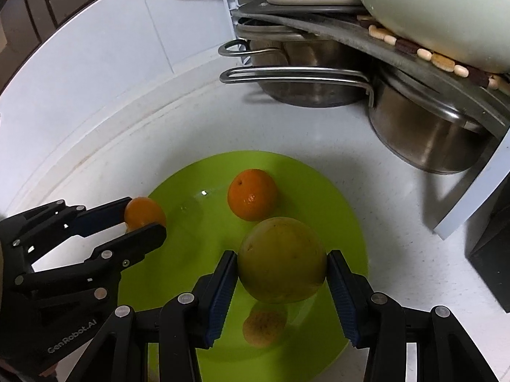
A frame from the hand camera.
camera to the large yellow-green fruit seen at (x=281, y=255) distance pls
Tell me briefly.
10.3 centimetres.
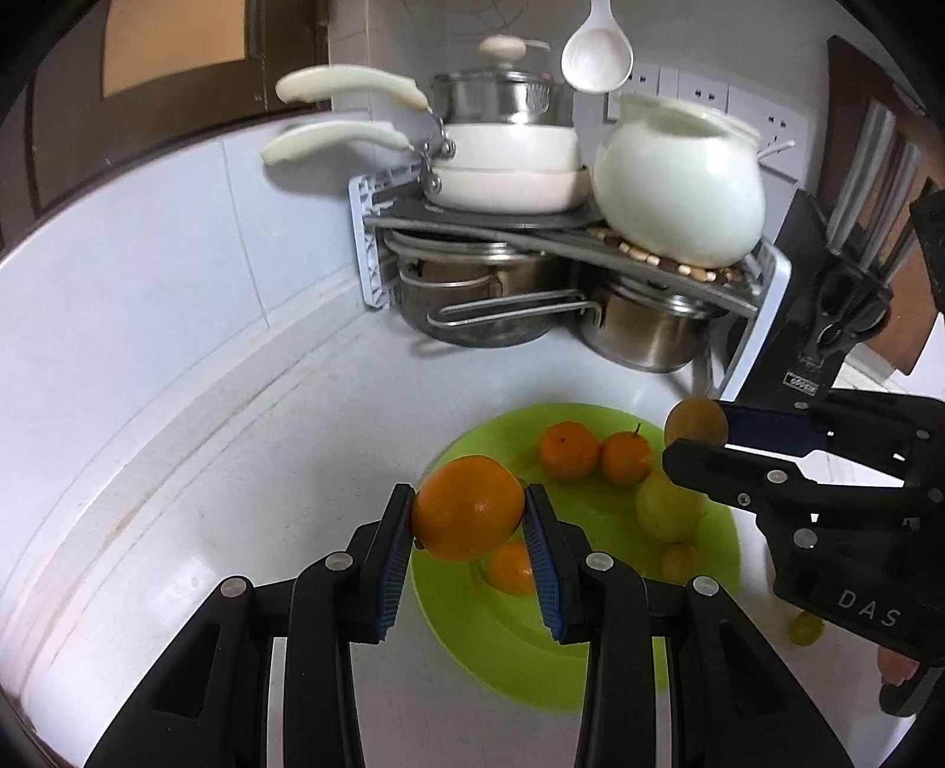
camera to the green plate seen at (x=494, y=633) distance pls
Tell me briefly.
16.6 centimetres.
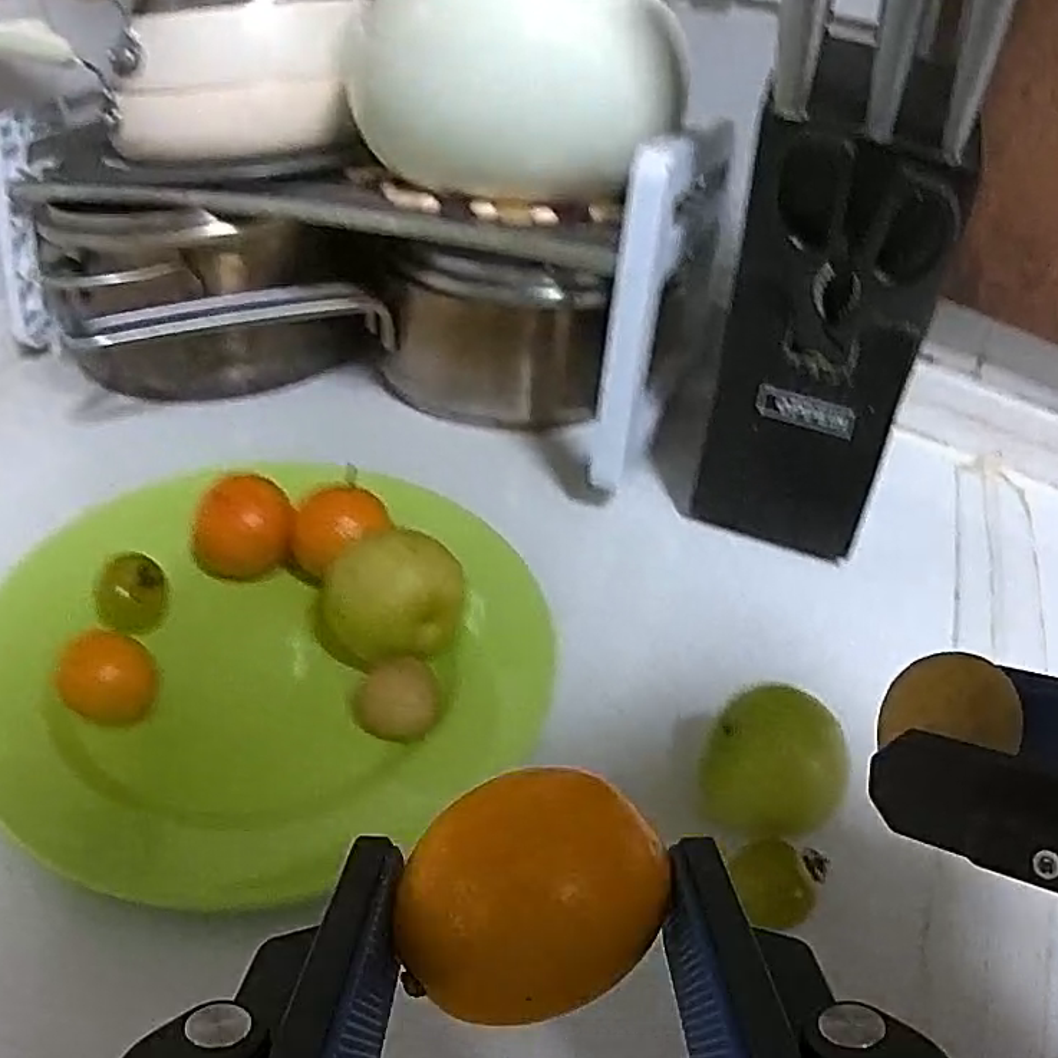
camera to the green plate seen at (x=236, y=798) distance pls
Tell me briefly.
26.7 centimetres.
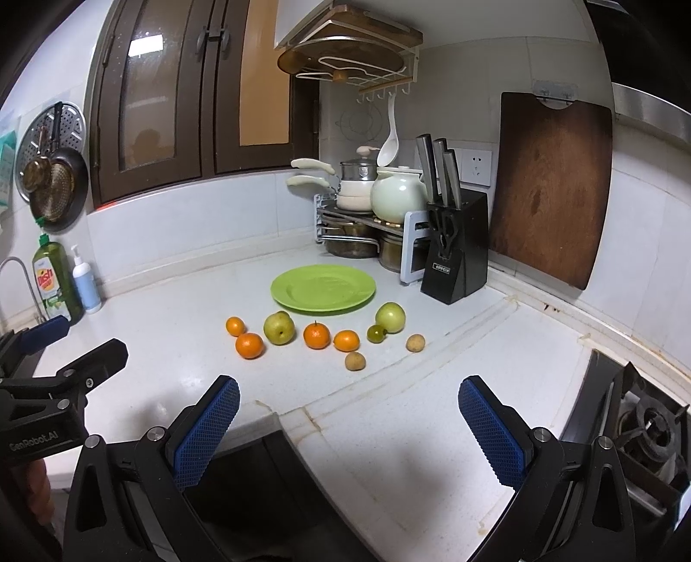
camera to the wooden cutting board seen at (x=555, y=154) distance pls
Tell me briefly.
35.3 centimetres.
